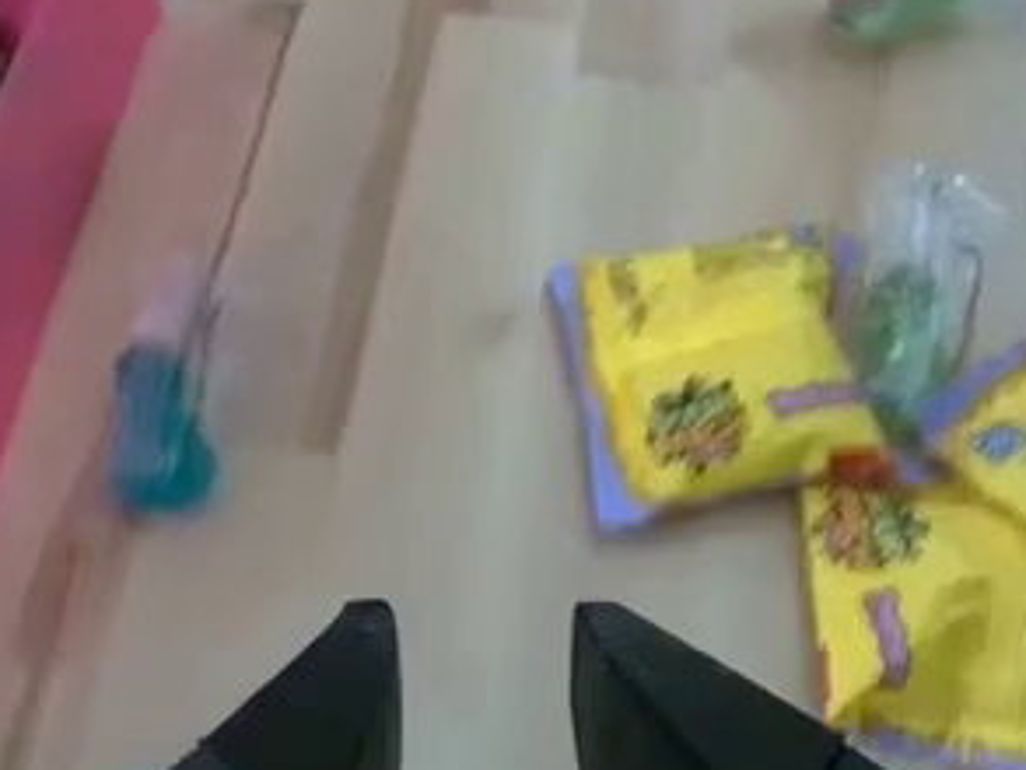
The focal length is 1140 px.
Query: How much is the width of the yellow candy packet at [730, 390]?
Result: 57 millimeters
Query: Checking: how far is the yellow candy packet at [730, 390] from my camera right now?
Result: 264 millimeters
